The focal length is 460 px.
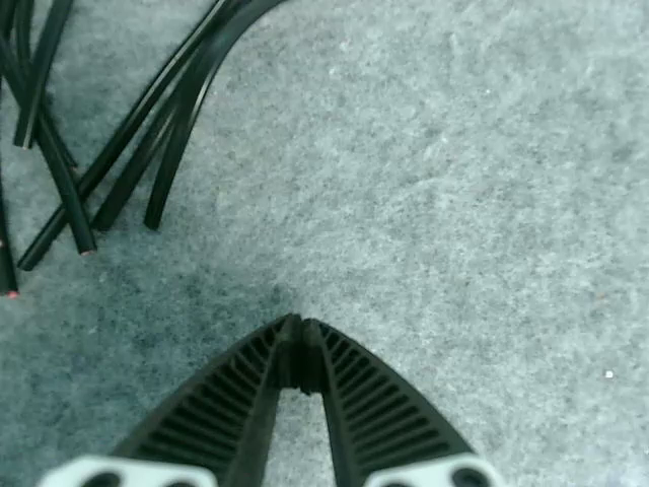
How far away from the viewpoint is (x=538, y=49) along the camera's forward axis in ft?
0.51

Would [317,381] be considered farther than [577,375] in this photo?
No

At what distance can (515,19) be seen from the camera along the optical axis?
15.7 centimetres

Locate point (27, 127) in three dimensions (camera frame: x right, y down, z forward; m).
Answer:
(-0.098, -0.037, 0.145)

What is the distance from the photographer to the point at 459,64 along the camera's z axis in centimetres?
15.4

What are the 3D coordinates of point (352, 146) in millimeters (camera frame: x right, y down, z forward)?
(5, -32, 148)

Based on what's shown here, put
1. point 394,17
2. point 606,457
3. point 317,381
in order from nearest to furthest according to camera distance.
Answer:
point 317,381 < point 606,457 < point 394,17

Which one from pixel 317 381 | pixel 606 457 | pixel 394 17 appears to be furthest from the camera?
pixel 394 17

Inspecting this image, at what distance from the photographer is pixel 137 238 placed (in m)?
0.14

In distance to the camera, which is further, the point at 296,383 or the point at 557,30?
the point at 557,30

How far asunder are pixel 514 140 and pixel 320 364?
0.316 feet

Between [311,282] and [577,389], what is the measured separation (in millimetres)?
86

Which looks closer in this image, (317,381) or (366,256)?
(317,381)

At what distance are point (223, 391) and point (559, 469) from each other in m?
0.10

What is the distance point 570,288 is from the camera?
0.468 feet

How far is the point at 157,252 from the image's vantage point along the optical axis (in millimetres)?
142

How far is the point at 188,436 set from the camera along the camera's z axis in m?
0.08

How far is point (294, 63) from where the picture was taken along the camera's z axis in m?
0.15

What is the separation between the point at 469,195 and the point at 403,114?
3.4 centimetres

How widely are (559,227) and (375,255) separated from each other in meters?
0.06

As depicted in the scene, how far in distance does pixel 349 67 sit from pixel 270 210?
2.16 inches

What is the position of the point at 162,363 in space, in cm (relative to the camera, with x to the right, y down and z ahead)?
(-5.2, 3.6, 13.7)

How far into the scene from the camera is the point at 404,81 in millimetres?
152
